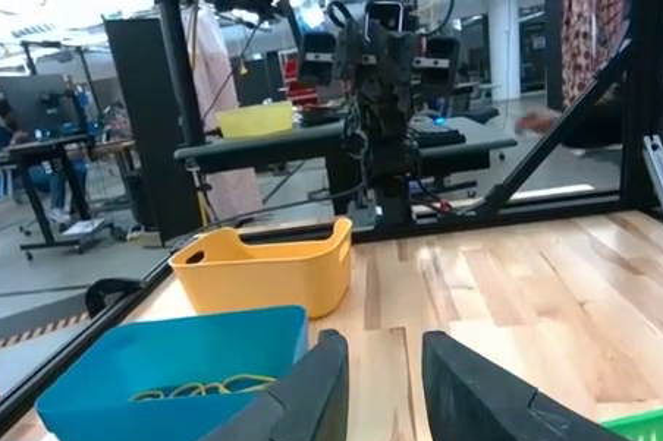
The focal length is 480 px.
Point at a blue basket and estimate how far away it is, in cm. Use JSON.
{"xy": [165, 353], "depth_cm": 43.7}
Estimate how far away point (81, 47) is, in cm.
452.1
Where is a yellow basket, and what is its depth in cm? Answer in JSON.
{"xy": [236, 276], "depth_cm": 51.4}
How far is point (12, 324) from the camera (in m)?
2.920
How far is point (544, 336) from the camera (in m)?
0.432
